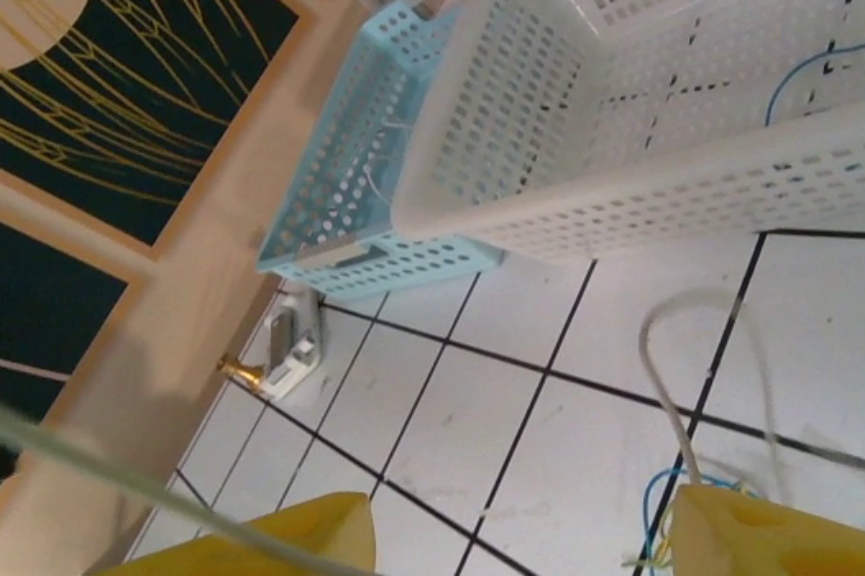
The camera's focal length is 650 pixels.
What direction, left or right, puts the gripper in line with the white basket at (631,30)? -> right
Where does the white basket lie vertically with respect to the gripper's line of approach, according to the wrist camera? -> up by 2.8 cm
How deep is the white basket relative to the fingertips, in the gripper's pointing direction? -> ~43.2 cm
